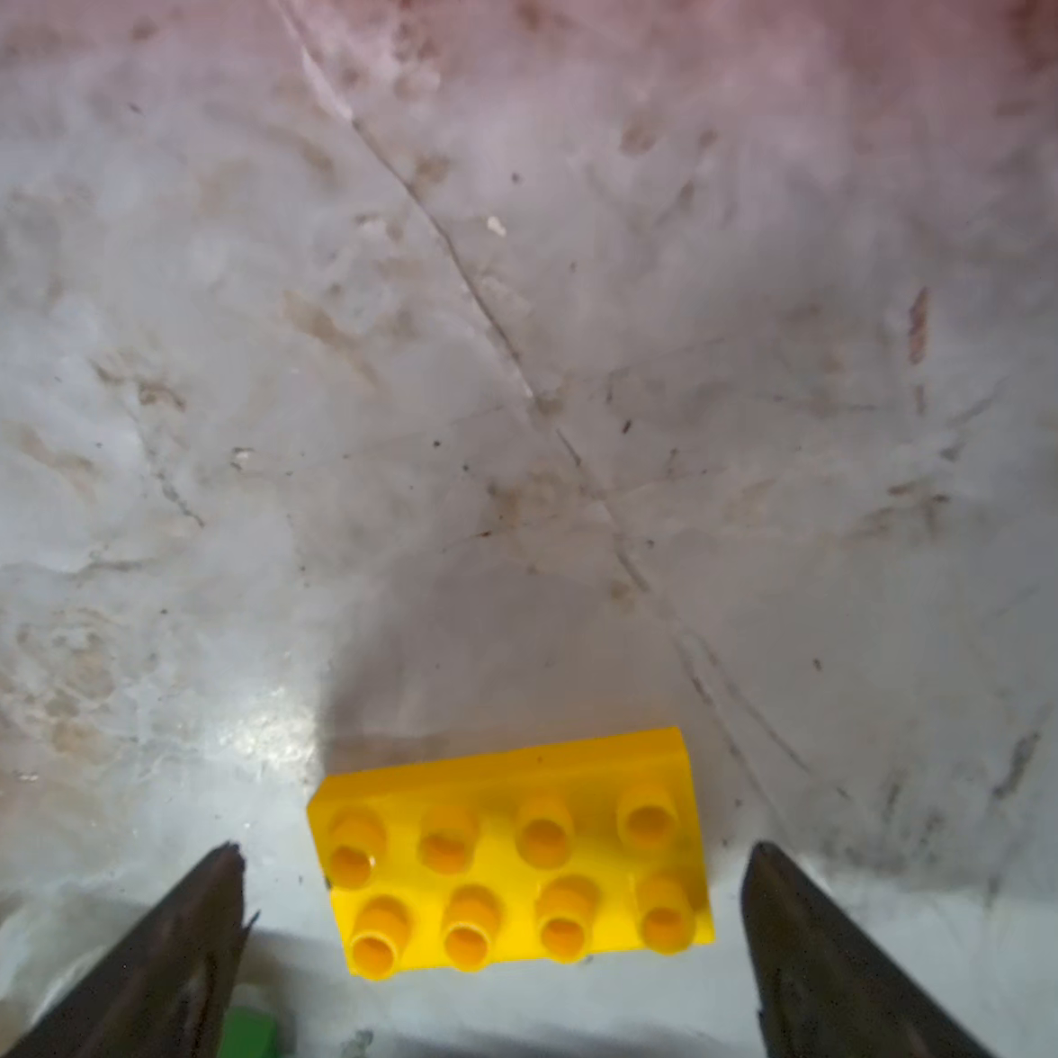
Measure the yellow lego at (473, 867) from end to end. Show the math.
True size: about 5.9 cm
Edges: (330, 888), (700, 836)
Apparent size = sqrt((700 - 330)^2 + (888 - 836)^2) = 374 px
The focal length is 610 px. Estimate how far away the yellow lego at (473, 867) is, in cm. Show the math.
Distance from the camera = focal length * true size / apparent size = 610 * 5.9 / 374 = 9.6 cm
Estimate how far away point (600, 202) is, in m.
0.088
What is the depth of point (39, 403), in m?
0.103
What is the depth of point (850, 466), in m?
0.091
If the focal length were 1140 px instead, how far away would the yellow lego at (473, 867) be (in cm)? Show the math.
Distance from the camera = focal length * true size / apparent size = 1140 * 5.9 / 374 = 18.0 cm
